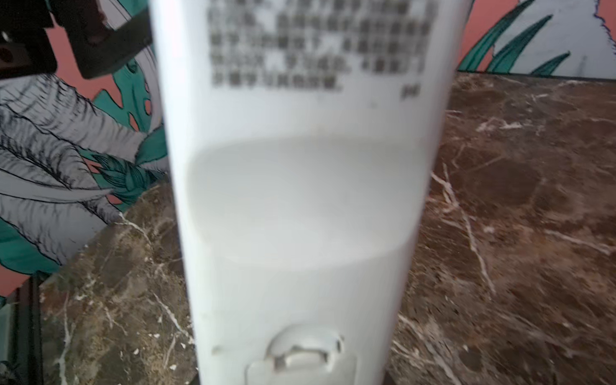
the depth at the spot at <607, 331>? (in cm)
Maybe 20.8cm.

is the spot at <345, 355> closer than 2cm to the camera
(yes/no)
no

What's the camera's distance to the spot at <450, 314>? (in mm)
245mm.

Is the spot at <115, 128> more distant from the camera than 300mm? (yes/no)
yes

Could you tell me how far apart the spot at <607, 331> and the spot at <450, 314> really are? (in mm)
98mm or so.

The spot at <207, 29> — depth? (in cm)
Close to 4.1cm.

